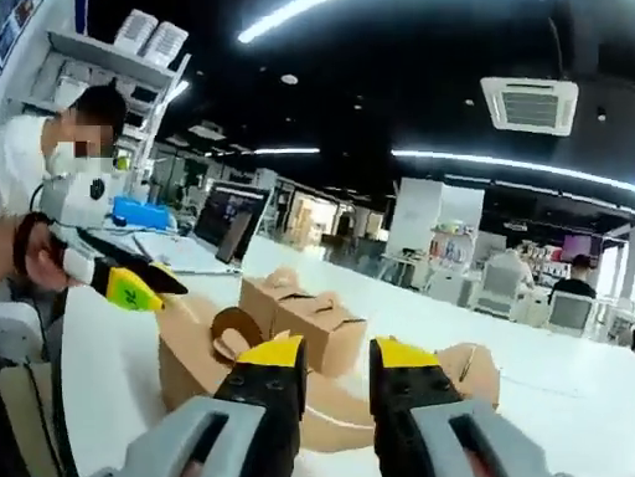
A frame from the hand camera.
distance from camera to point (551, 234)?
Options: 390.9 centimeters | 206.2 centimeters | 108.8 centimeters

390.9 centimeters

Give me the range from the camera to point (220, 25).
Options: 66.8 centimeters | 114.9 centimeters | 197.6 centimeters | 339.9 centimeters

197.6 centimeters

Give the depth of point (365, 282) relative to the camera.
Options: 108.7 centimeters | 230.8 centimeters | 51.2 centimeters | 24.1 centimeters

108.7 centimeters

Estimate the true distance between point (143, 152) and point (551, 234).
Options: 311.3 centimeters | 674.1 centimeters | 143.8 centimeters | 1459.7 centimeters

674.1 centimeters

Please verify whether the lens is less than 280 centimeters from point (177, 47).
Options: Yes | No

Yes

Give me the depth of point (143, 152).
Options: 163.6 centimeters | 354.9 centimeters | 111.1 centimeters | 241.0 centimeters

163.6 centimeters

